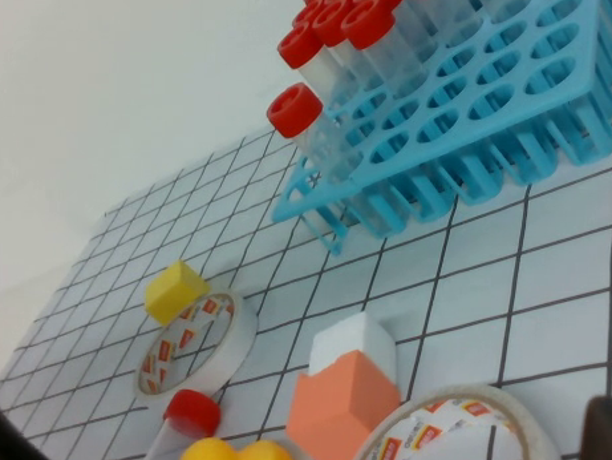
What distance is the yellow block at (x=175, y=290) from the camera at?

Roughly 0.560 m

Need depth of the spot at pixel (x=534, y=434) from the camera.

Roughly 0.288 m

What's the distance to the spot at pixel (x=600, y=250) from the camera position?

Roughly 0.353 m

